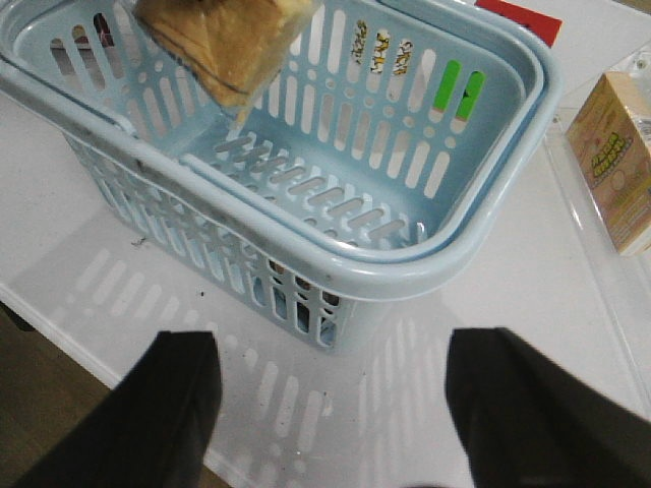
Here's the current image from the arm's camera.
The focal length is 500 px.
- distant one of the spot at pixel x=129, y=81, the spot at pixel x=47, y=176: the spot at pixel x=47, y=176
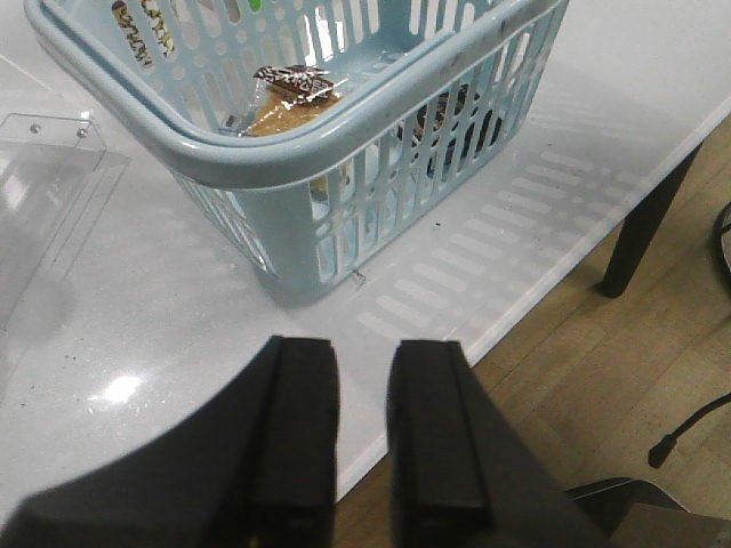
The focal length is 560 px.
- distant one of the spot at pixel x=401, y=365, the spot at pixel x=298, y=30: the spot at pixel x=298, y=30
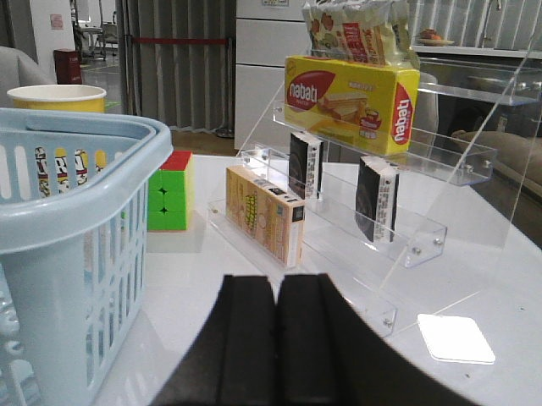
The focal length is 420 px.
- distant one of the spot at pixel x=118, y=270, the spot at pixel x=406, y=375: the spot at pixel x=118, y=270
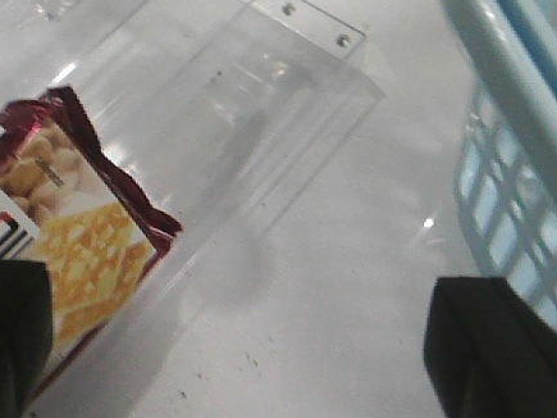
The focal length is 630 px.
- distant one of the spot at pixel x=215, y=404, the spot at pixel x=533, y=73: the spot at pixel x=215, y=404
